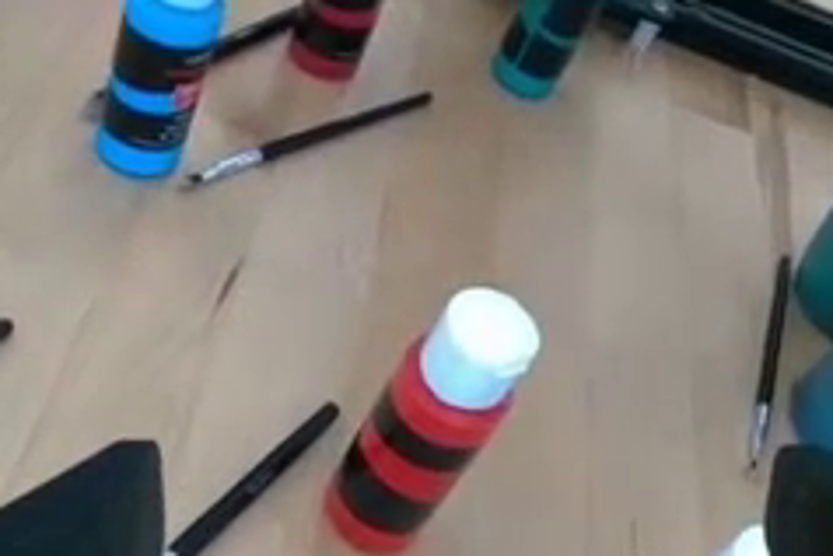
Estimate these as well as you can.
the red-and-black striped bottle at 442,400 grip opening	3.1 centimetres
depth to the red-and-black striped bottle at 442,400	31.3 centimetres
